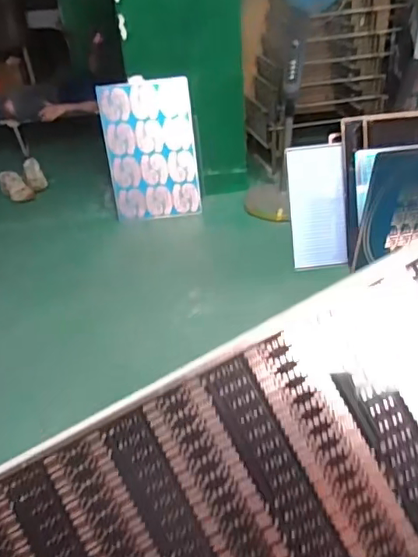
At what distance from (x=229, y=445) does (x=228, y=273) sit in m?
1.732

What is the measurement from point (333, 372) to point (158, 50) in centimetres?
224.4

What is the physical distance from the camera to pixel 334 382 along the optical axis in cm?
29.6

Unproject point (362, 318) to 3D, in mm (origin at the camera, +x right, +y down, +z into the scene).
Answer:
(94, 27, 303)

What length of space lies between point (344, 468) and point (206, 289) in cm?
168.3

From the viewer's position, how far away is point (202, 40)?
229.8cm

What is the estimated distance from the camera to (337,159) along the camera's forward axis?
3.477ft

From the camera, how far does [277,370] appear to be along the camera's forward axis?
0.994 feet

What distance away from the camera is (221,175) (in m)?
2.536

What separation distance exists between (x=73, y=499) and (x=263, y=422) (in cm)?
13.0

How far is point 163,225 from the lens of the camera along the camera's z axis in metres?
2.327

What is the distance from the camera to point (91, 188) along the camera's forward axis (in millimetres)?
2695

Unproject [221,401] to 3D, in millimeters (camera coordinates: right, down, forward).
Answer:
(9, 78, 305)

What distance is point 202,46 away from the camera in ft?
7.577

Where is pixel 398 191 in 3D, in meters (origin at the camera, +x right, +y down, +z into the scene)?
(0.250, -0.106, 0.678)

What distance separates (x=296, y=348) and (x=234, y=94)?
2.273 metres

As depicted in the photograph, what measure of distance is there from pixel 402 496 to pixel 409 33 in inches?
106.79

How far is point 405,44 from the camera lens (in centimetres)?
258.0
